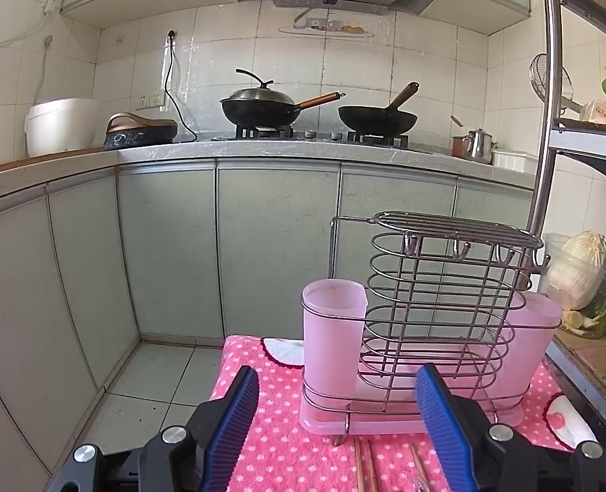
estimated depth of the surface at [153, 193] ... 1036 millimeters
estimated depth of the surface at [203, 367] ... 1127 millimeters
estimated depth of the surface at [377, 210] ... 1045 millimeters
estimated depth of the surface at [235, 491] ... 241 millimeters
estimated depth of the surface at [202, 176] ... 1019 millimeters
